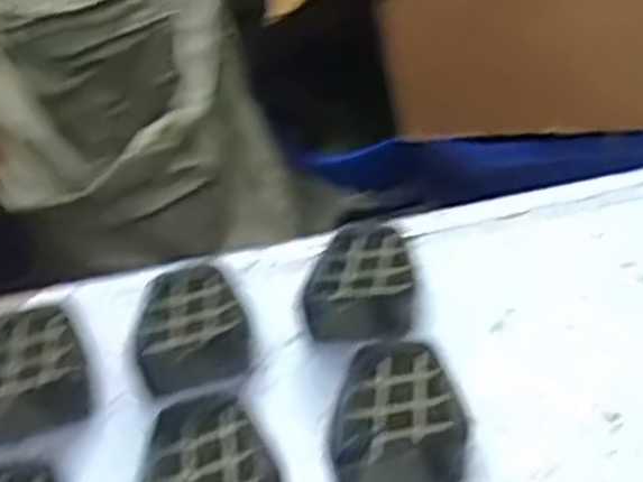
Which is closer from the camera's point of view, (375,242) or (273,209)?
(375,242)

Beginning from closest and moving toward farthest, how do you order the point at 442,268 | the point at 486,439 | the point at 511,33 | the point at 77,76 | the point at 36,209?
the point at 486,439 < the point at 442,268 < the point at 511,33 < the point at 36,209 < the point at 77,76

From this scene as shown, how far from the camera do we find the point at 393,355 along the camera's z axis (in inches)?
22.40

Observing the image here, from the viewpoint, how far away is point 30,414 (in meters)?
0.56

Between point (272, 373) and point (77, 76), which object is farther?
point (77, 76)

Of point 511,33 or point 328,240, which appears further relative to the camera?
point 511,33

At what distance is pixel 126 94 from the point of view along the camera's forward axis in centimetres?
146.1

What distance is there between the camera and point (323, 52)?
155.7 centimetres

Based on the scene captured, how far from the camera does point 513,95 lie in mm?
1154

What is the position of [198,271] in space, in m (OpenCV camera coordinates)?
(-0.093, 0.023, 0.660)

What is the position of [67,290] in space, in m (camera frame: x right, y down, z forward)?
(-0.193, 0.038, 0.672)

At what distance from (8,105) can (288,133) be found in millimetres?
658

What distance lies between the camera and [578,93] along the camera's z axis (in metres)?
1.12

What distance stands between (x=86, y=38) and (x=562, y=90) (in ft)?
2.43

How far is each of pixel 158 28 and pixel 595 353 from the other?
39.11 inches

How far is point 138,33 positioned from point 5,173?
1.044 feet

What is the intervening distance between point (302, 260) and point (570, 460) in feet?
0.88

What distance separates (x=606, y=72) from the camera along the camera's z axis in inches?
42.51

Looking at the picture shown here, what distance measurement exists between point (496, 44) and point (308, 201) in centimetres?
72.7

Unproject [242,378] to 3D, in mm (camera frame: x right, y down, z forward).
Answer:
(-54, 95, 604)

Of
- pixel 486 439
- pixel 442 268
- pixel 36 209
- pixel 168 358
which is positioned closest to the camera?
pixel 486 439

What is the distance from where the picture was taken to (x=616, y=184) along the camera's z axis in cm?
73.3

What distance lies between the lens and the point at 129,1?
139.9 cm
